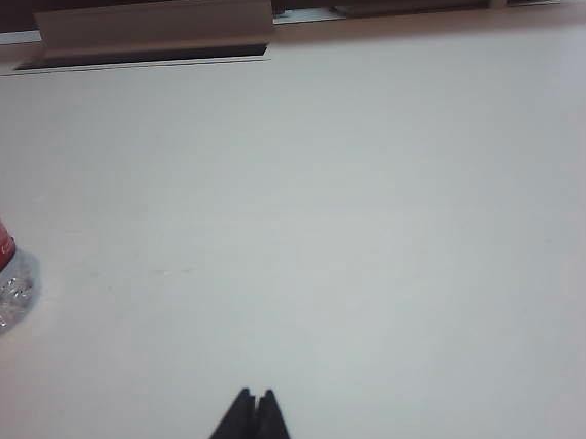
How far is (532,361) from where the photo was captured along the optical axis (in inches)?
8.73

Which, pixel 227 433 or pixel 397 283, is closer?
pixel 227 433

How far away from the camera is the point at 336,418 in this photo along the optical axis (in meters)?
0.21

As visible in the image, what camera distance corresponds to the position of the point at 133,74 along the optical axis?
0.62m

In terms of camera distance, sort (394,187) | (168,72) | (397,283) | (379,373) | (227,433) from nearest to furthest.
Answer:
(227,433)
(379,373)
(397,283)
(394,187)
(168,72)

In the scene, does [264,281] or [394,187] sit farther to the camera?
[394,187]

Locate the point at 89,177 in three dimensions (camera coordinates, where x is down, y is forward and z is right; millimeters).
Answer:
(-36, 416, -178)

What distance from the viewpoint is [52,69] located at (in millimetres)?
675

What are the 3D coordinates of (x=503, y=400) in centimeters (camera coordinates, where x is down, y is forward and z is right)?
(8.1, 20.8, 9.4)

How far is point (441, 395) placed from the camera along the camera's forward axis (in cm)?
21.3

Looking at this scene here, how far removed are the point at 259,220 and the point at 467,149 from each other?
0.595ft

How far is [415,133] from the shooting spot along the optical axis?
0.41 metres

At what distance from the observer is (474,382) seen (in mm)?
216

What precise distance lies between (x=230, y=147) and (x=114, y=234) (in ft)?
0.45

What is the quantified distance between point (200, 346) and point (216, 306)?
0.093 feet

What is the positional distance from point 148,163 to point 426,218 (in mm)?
251

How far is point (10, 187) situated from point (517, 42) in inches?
22.22

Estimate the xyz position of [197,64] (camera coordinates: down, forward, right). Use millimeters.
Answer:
(-205, 629, -126)

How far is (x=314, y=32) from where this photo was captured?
26.84 inches

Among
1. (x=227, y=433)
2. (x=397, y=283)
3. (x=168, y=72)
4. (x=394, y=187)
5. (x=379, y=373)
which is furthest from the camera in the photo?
(x=168, y=72)

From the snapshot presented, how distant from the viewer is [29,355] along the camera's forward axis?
0.26m

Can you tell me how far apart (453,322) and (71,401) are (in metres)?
0.20

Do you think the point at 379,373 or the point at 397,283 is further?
the point at 397,283
